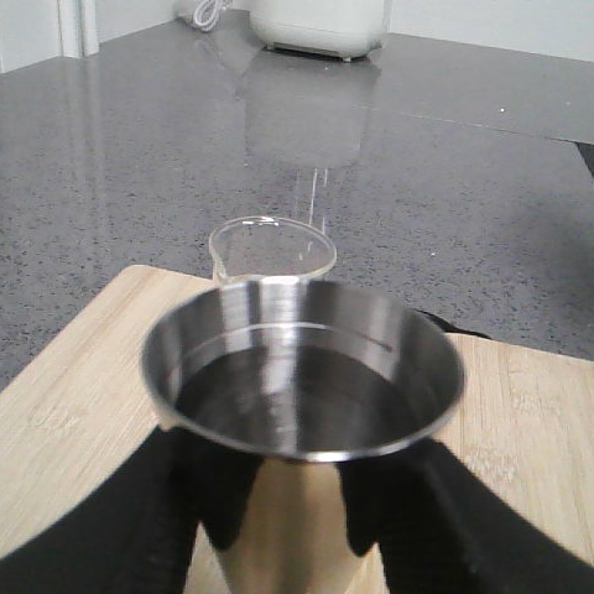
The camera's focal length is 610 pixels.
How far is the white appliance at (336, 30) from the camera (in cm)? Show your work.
Physical span ≈ 20.5 cm
Edges: (253, 30), (386, 30)
Span in the image = 386 - 253 = 133 px
Distance = focal length × physical span / span in the image = 610 × 20.5 / 133 = 94.0 cm
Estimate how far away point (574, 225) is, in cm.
48.6
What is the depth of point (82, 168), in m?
0.479
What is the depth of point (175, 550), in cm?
8.9
